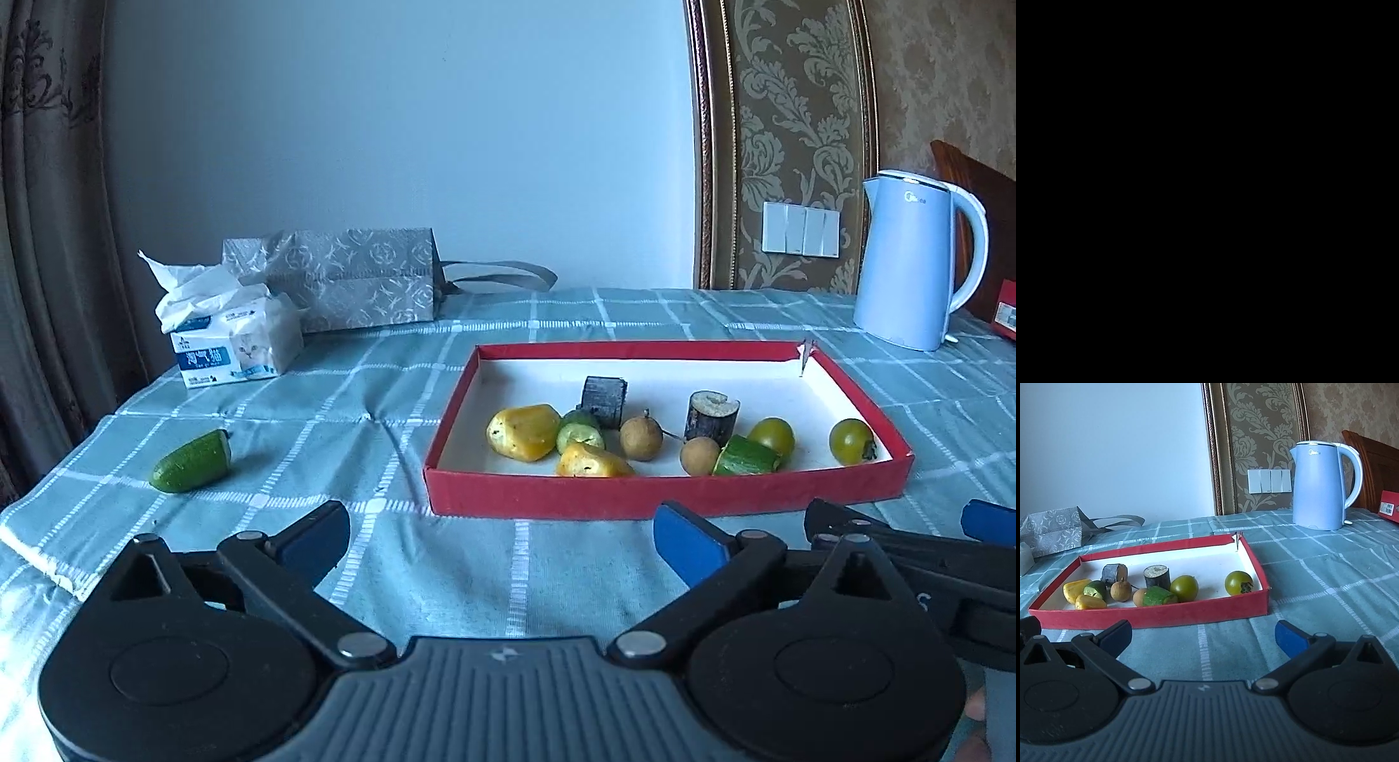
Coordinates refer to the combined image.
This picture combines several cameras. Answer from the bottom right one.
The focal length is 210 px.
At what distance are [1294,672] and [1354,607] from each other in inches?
8.98

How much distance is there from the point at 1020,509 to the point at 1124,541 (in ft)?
2.238

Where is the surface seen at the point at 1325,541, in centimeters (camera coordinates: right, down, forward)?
(25.8, -6.8, 43.0)

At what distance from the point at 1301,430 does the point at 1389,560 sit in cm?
62.4

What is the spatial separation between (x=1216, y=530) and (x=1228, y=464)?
0.311m

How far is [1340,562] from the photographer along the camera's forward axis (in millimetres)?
332

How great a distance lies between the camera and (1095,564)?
38.7 cm

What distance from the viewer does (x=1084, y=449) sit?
639 mm

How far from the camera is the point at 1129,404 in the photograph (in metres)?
0.590

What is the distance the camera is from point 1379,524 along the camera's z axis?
529mm

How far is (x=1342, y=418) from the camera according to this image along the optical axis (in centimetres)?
68.6

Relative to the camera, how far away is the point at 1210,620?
9.11 inches

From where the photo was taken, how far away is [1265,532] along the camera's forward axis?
50.4cm

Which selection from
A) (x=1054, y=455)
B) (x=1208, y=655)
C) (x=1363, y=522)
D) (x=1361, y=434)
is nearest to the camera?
(x=1208, y=655)

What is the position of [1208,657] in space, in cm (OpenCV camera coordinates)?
(0.0, 8.0, 19.3)

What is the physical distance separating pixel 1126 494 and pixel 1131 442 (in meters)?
0.201

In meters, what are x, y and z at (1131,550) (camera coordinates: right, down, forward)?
(-0.146, -0.040, 0.386)

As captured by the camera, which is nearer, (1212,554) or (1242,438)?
(1212,554)

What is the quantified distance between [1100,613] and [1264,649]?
17.7 centimetres

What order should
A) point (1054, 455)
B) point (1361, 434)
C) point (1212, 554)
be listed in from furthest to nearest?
point (1361, 434) > point (1054, 455) > point (1212, 554)

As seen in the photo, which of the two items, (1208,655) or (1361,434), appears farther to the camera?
(1361,434)

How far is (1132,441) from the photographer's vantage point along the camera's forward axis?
2.166ft

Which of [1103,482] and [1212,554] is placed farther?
[1103,482]
